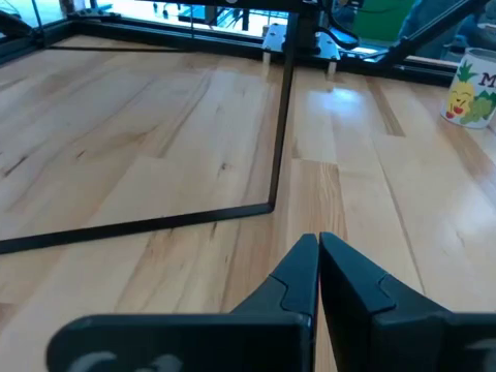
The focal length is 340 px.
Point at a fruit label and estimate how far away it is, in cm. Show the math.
Pixel: (474, 87)
Edges: (459, 124), (495, 52)
Span in the image = √((495 − 459)² + (124 − 52)²) = 80 px
Physical span ≈ 9.4 cm
Distance from the camera = focal length × physical span ÷ span in the image = 340 × 9.4 ÷ 80 = 40.0 cm
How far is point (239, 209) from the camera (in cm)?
24.6
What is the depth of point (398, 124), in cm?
41.0
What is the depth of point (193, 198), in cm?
25.0
